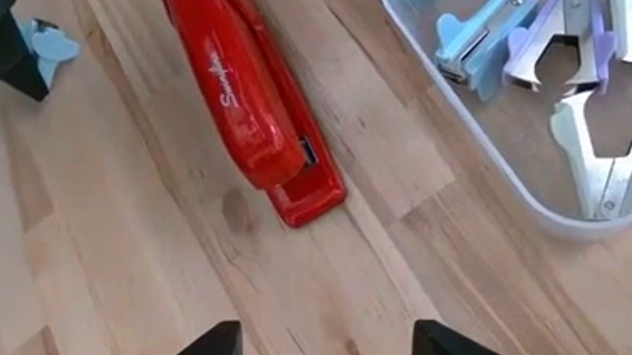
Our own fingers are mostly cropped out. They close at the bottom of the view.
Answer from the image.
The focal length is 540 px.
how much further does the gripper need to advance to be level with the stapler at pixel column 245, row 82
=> Roughly 17.5 cm.
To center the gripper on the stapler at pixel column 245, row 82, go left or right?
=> Left, I think.
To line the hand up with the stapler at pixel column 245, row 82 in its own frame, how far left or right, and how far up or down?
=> It's 2.9 cm left and 3.9 cm up in the gripper's frame.
